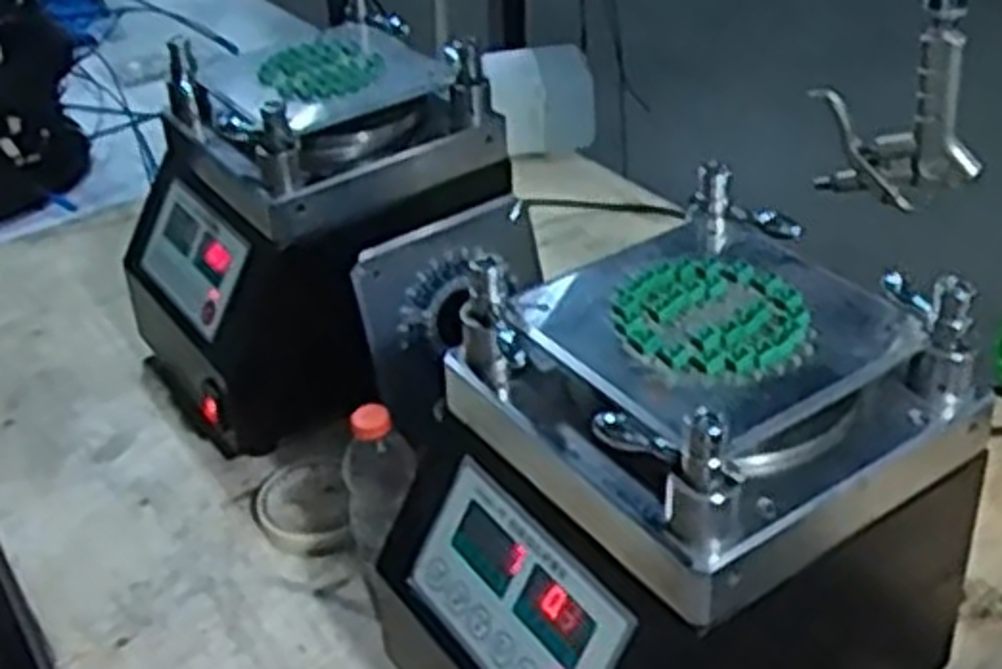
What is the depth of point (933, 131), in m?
0.725
